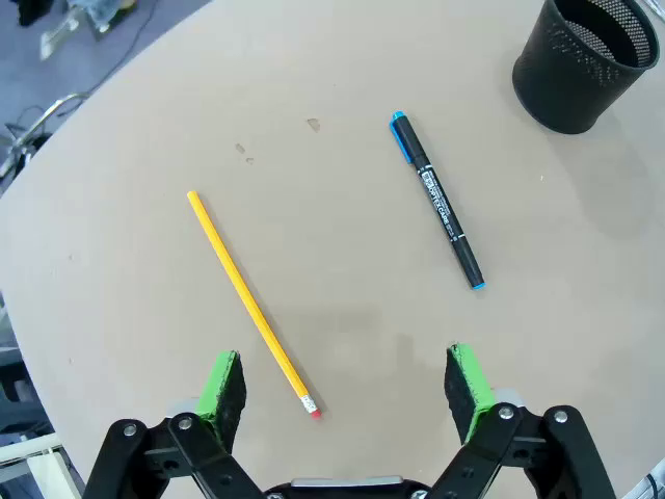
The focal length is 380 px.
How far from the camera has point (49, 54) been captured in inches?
61.82

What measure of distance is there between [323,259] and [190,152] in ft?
0.46

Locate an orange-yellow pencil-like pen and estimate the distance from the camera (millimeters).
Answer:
[250,301], 258 millimeters

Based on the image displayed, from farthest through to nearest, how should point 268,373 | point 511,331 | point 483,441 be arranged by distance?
point 268,373 > point 511,331 > point 483,441

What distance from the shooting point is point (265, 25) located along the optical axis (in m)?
0.29

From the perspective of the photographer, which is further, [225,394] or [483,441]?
[225,394]

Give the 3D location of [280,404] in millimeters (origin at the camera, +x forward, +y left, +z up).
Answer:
(249, 36, -106)

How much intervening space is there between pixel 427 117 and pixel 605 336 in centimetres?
20.8

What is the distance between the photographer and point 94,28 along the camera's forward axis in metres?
1.52

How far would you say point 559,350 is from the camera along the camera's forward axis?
22.3cm

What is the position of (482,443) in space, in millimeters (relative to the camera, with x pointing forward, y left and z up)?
(80, -37, -47)

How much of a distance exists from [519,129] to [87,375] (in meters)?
0.41

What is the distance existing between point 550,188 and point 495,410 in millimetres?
204

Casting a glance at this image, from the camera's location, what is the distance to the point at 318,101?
27.0 cm

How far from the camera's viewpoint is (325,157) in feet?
0.86

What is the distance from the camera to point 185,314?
0.875ft

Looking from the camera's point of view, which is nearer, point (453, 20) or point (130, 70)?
point (453, 20)

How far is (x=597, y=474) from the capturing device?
0.200ft
